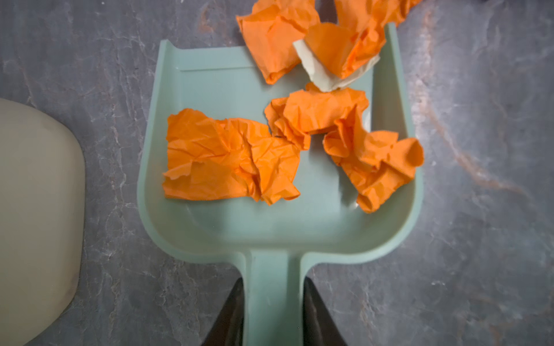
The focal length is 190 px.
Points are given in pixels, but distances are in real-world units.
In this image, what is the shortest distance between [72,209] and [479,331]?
304 mm

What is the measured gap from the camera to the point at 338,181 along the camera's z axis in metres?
0.120

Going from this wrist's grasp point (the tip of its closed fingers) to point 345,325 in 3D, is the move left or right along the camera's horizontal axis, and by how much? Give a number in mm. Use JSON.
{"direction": "right", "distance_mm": 50}

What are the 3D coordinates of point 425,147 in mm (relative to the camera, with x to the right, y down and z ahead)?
(95, -17, 122)

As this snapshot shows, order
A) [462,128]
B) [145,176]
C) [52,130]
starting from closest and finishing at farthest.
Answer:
[145,176]
[462,128]
[52,130]

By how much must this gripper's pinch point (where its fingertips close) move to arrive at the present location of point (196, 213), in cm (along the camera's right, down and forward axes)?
(-4.9, -2.9, 2.9)

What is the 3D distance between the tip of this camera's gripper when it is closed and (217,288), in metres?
0.078

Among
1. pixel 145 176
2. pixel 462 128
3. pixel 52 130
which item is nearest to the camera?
pixel 145 176

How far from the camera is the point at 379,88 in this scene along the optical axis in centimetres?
11.3

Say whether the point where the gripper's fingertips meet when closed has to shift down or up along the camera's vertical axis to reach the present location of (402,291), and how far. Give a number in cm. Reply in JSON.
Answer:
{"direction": "down", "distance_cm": 2.1}

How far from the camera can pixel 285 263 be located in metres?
0.088

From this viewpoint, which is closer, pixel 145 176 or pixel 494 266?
pixel 145 176

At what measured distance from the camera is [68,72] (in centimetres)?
16.6

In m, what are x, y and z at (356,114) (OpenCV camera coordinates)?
(0.041, -0.029, 0.098)

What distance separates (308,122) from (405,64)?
0.077 metres

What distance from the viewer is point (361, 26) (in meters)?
0.106

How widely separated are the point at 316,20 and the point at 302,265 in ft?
0.429

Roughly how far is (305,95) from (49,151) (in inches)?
7.51

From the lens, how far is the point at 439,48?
4.68 inches

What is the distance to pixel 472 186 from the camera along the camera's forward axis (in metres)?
0.119

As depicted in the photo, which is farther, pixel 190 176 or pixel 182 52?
pixel 182 52

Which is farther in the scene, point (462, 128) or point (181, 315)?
point (181, 315)

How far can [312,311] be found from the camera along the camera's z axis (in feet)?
0.233

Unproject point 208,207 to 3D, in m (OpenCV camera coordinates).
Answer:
(-0.043, 0.019, 0.123)

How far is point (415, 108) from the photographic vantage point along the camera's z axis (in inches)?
4.82

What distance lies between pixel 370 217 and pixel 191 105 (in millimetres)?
132

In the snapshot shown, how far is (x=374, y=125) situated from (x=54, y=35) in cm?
26.9
